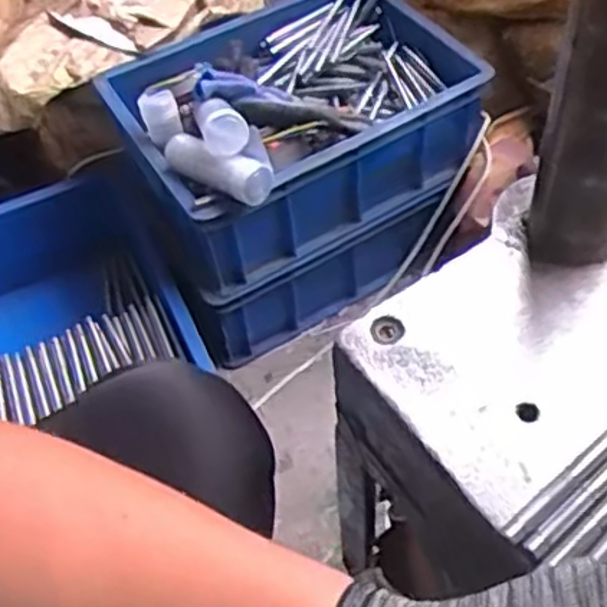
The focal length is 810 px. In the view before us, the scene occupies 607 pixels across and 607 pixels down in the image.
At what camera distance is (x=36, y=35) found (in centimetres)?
104.4

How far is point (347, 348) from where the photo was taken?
20.72 inches

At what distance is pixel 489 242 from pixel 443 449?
0.162 m

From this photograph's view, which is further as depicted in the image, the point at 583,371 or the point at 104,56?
the point at 104,56

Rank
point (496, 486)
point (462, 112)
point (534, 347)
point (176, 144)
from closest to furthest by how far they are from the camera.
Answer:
point (496, 486) → point (534, 347) → point (176, 144) → point (462, 112)

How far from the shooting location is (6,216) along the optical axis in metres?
1.041

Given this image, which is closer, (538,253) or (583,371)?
(583,371)

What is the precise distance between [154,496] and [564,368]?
10.43 inches

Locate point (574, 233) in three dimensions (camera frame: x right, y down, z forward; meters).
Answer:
(0.182, -0.047, 0.535)

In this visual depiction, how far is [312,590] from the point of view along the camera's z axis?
1.141ft

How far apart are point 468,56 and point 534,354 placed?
0.549m

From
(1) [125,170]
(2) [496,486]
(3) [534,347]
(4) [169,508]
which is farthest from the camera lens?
(1) [125,170]

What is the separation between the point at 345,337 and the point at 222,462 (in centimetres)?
10.9

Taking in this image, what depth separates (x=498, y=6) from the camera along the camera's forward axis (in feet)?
3.543

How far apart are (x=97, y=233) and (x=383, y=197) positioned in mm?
367

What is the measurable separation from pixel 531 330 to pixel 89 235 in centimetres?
67.5

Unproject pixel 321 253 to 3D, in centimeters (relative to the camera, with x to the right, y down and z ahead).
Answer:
(2.2, -6.1, 98.7)

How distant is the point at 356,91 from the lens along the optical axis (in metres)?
1.017

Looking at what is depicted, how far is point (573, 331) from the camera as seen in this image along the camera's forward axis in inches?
20.58

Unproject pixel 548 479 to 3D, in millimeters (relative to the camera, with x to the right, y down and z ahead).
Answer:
(138, 98, 465)

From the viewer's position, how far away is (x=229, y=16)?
40.32 inches

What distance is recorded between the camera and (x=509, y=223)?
0.581 meters

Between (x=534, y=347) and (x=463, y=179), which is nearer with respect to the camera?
(x=534, y=347)
